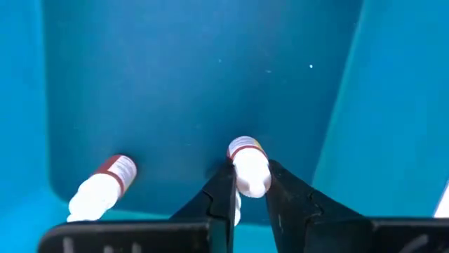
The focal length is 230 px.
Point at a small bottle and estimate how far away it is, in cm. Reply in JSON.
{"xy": [105, 186], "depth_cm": 10.8}
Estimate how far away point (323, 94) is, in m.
0.128
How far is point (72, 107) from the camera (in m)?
0.124
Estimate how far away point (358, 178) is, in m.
0.119
